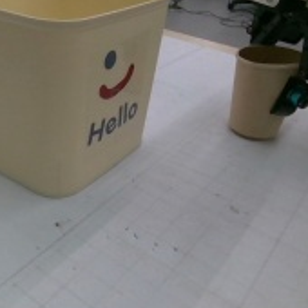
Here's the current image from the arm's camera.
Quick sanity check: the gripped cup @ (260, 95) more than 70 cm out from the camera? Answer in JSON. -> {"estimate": false}
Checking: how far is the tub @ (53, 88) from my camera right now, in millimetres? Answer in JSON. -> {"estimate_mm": 264}
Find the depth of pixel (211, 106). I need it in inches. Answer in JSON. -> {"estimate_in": 21.0}
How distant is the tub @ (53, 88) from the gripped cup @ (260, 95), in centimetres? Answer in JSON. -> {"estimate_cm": 23.2}
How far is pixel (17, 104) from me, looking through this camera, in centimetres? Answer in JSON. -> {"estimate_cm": 28.2}
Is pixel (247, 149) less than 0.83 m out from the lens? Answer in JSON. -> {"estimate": true}
